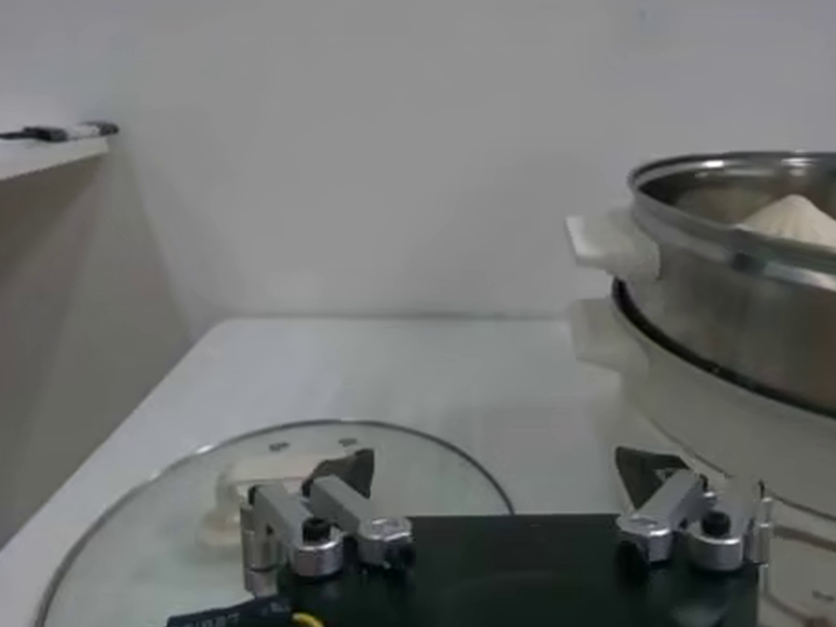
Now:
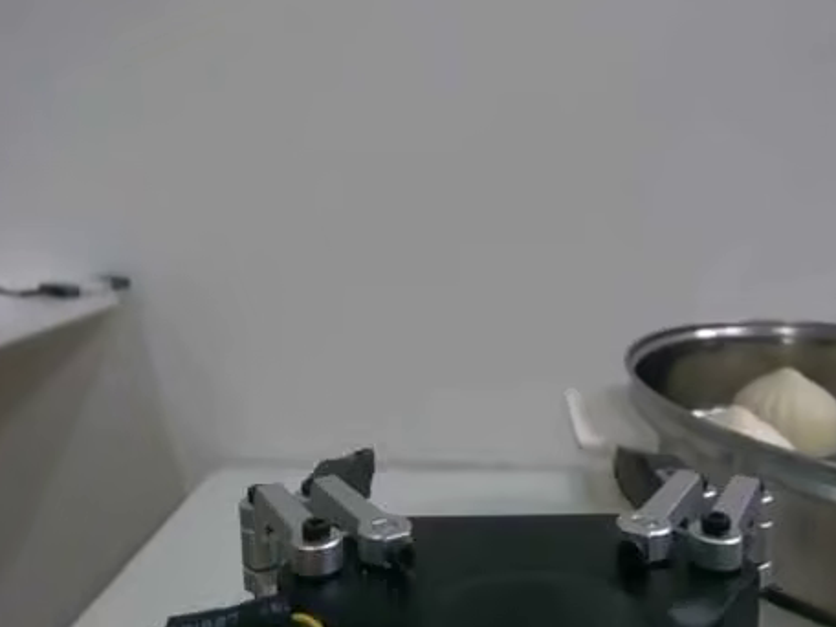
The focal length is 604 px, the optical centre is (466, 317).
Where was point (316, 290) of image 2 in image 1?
[311, 136]
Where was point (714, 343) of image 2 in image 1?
[719, 177]
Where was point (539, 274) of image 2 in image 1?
[543, 116]
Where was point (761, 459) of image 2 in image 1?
[764, 253]
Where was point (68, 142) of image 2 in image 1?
out of view
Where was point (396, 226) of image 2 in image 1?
[393, 64]
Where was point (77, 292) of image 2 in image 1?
[64, 136]
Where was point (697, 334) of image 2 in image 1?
[704, 164]
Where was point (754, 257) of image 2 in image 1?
[769, 97]
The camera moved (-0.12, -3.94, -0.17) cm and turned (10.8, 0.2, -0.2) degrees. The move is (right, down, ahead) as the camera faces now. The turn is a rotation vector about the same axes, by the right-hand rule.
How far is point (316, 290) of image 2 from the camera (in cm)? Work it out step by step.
In image 1: (311, 136)
Lens distortion: small
Without the rotation = (311, 136) rotated by (-10.8, -0.2, 0.2) degrees = (315, 254)
Parallax in y = 254 - 290 = -36 px
Pixels from centre = 254 - 317 = -63 px
Depth = (focal length × move down - pixels from centre × move ahead) / parallax = (604 × (-3.94) - (-63) × (-0.17)) / (-36) = (-2379.76 - 10.71) / (-36) = -2390.47 / (-36) = 66.4 cm
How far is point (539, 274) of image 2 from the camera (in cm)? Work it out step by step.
In image 1: (543, 116)
Lens distortion: small
Without the rotation = (543, 116) rotated by (-10.8, -0.2, 0.2) degrees = (538, 237)
Parallax in y = 237 - 274 = -37 px
Pixels from centre = 237 - 317 = -80 px
Depth = (focal length × move down - pixels from centre × move ahead) / parallax = (604 × (-3.94) - (-80) × (-0.17)) / (-37) = (-2379.76 - 13.6) / (-37) = -2393.36 / (-37) = 64.7 cm
